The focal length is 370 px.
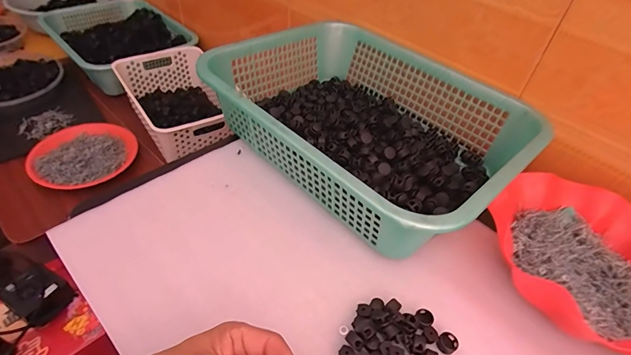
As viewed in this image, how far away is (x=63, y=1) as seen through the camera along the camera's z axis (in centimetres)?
130.1

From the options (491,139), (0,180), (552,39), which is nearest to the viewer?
(552,39)

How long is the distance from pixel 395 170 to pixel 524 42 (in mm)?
226

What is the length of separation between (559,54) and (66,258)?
23.44 inches

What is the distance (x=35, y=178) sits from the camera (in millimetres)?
713

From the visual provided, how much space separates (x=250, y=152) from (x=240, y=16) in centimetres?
84.8

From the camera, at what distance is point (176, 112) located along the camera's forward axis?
84.6 centimetres

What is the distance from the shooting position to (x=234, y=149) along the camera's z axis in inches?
20.02

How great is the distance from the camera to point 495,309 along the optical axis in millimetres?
365

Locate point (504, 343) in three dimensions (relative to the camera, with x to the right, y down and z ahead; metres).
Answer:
(0.176, 0.154, 0.343)

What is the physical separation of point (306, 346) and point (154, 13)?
1128 mm

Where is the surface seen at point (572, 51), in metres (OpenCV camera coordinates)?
(0.299, -0.147, 0.430)

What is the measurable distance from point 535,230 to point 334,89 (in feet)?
1.200

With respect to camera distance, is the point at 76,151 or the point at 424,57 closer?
the point at 424,57

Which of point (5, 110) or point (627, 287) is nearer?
point (627, 287)

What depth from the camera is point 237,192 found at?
1.493 ft

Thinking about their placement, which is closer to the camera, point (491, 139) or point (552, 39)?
point (552, 39)

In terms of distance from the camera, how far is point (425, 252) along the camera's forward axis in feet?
1.330

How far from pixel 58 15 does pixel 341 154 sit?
42.49 inches

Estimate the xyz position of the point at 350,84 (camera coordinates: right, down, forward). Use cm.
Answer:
(6.0, -16.0, 63.8)

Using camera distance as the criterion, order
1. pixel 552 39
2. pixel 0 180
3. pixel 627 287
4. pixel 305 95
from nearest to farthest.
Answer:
pixel 627 287
pixel 552 39
pixel 305 95
pixel 0 180

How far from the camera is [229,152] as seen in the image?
1.648ft

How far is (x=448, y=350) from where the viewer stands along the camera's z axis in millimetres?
332
